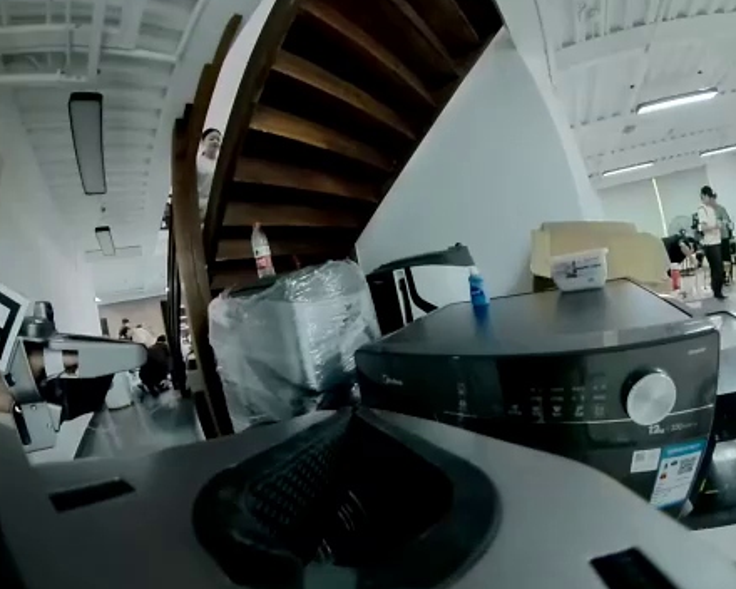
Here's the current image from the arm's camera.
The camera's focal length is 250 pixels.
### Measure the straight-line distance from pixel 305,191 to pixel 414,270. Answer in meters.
0.84 metres

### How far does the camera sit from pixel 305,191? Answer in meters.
1.50 metres

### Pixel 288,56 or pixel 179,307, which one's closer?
Pixel 288,56

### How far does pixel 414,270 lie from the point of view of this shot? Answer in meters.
1.38 metres

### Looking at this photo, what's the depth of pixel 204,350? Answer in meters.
1.34 metres

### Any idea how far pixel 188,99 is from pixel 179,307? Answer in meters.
1.78 metres

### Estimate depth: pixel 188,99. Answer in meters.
1.17 metres

